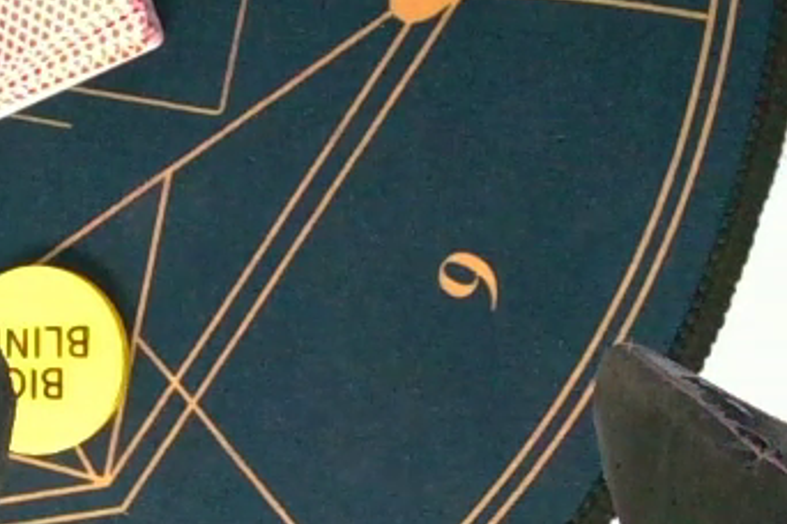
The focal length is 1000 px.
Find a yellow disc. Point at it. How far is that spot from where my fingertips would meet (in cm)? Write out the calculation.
Where the fingertips would meet: pixel (298, 369), depth ≈ 14.9 cm
Yellow disc: pixel (40, 316), depth ≈ 26.5 cm
Ahead = object depth - fingertip depth = 26.5 - 14.9 = 11.6 cm
Right of the fingertips ≈ -6.9 cm
Down from the fingertips ≈ 0.0 cm
Distance = √(ahead² + right² + down²) = √(11.6² + (-6.9)² + 0.0²) = 13.5 cm
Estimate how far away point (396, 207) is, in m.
0.252
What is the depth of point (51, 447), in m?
0.262
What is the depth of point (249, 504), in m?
0.255
